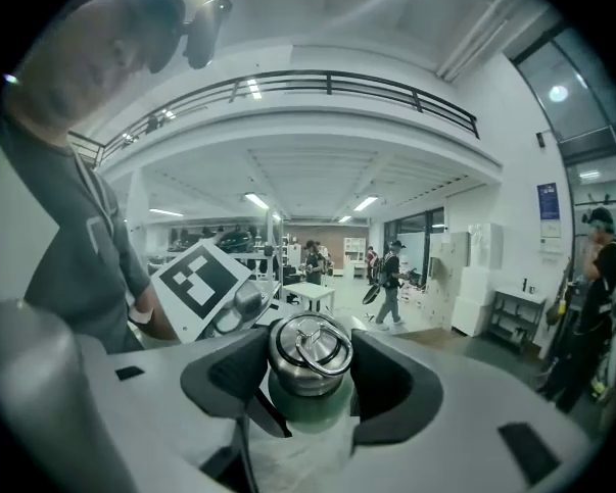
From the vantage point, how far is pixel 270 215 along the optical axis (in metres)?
1.479

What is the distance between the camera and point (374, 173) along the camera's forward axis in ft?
7.234

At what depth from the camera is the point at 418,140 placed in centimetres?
132.0

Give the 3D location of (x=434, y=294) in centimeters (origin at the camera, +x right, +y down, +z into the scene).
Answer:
(248.6, 91.6, 243.6)

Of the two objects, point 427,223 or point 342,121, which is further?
point 427,223

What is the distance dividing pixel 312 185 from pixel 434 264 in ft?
10.034

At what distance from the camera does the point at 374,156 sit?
2039 millimetres

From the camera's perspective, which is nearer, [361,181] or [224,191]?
[361,181]

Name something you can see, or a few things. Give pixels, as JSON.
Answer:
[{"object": "bare silver lid", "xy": [312, 352]}]

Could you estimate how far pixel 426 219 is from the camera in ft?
11.620

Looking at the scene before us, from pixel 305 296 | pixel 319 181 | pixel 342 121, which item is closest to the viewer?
pixel 342 121

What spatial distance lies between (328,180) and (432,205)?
256.6cm

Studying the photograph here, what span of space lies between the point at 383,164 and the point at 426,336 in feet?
9.066

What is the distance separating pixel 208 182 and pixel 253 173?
1438mm

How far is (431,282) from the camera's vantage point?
8.424ft

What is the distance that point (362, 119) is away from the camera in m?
1.331

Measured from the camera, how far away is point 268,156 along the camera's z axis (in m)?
2.207

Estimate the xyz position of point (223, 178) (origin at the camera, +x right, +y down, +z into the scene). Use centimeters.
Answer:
(-175.5, -143.4, 286.3)
